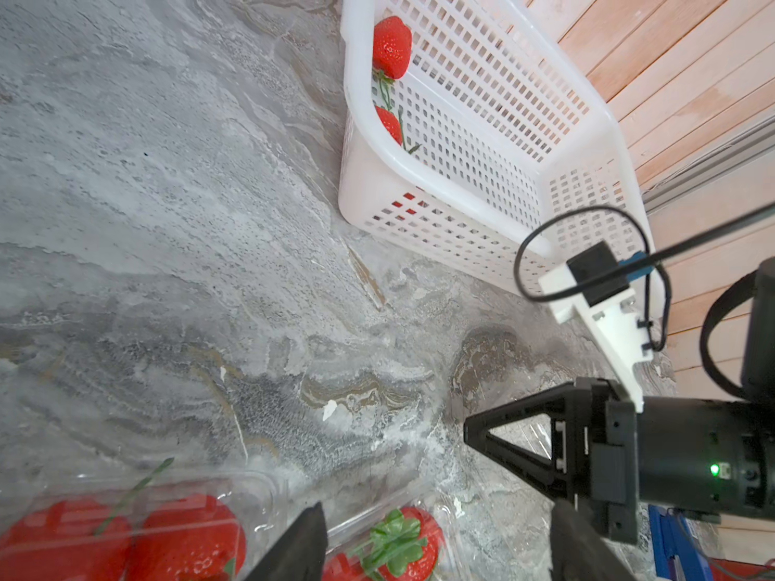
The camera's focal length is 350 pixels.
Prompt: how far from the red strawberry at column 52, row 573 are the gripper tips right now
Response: 12.5 centimeters

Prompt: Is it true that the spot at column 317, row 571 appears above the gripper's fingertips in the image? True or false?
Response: False

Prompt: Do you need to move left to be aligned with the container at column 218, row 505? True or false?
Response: True

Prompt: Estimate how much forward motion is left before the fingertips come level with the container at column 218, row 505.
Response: 4.0 centimeters

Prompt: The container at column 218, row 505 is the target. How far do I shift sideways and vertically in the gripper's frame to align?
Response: 9.5 centimeters to the left; 4.9 centimeters down

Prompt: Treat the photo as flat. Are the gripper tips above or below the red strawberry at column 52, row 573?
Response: Above

